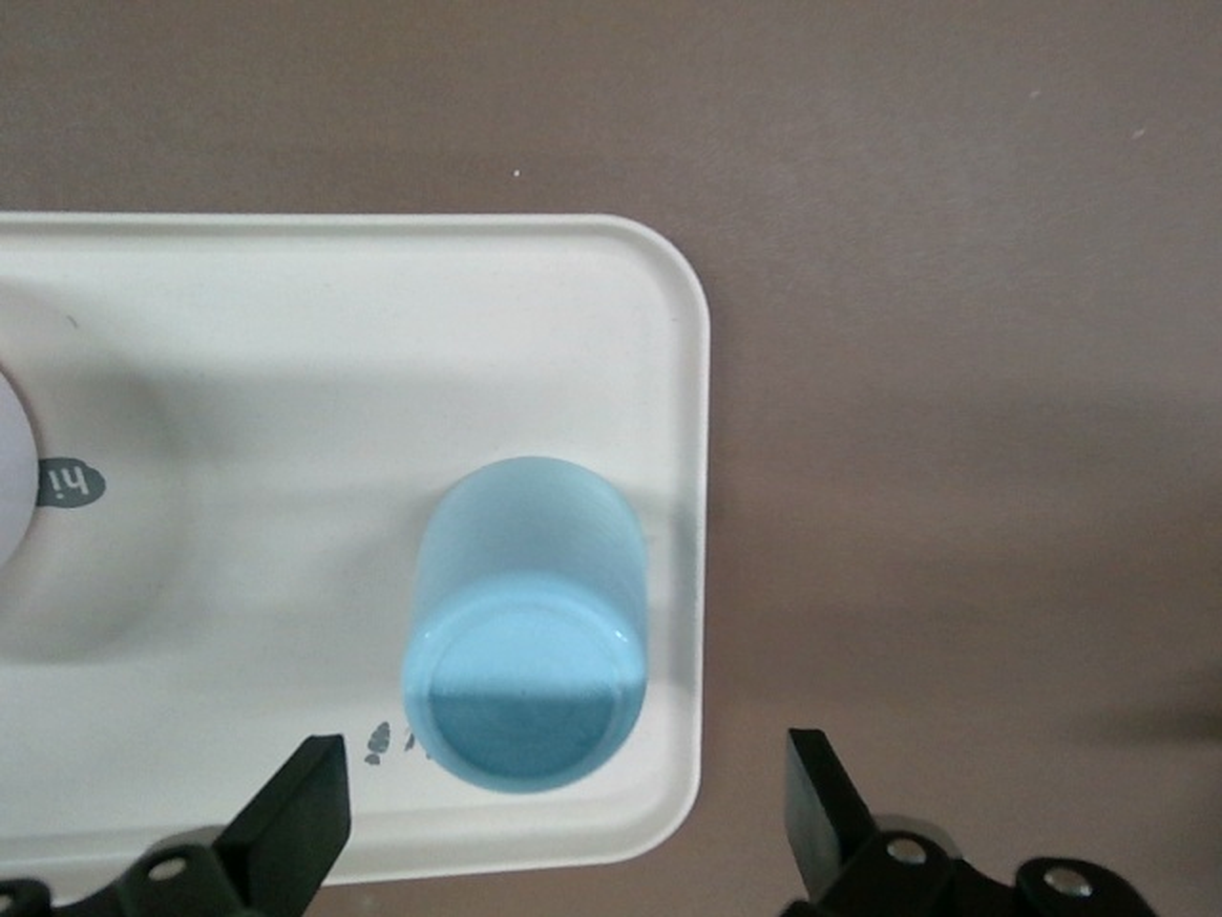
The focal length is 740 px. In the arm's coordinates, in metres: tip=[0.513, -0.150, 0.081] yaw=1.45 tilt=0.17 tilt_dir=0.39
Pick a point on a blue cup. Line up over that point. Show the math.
Blue cup: at (526, 652)
Where the gripper would land: (570, 746)
Offset right in the image ≈ -0.008 m
Offset up in the image ≈ 0.024 m
Image right, in the arm's axes = (cos(yaw), sin(yaw)) = (cos(1.45), sin(1.45)) = (0.121, 0.993)
Image up, in the arm's axes = (-sin(yaw), cos(yaw)) = (-0.993, 0.121)
Move = offset right × image right + offset up × image up = -0.008 × (0.121, 0.993) + 0.024 × (-0.993, 0.121) = (-0.025, -0.005) m
Target = tip + move = (0.513, -0.150) + (-0.025, -0.005) = (0.488, -0.155) m
Length of the move = √((-0.025)² + (-0.005)²) = 0.025 m
Lined up before moving (within 0.02 m)? 0.025 ≥ 0.02, so no
